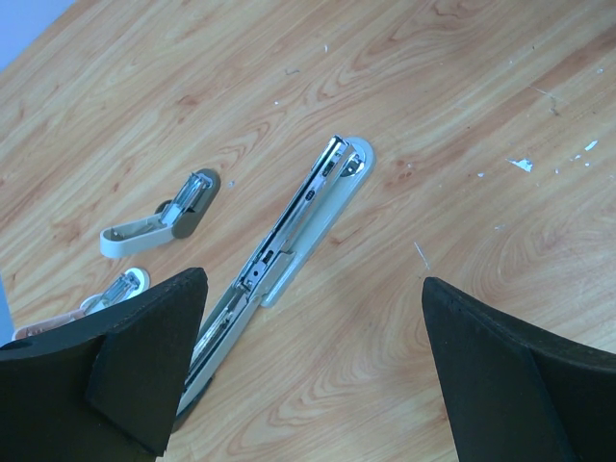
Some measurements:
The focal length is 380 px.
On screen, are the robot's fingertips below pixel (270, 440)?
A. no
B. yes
A
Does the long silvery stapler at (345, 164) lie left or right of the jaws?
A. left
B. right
B
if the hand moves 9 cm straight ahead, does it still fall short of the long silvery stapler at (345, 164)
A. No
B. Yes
B
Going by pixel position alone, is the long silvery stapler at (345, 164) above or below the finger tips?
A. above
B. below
A
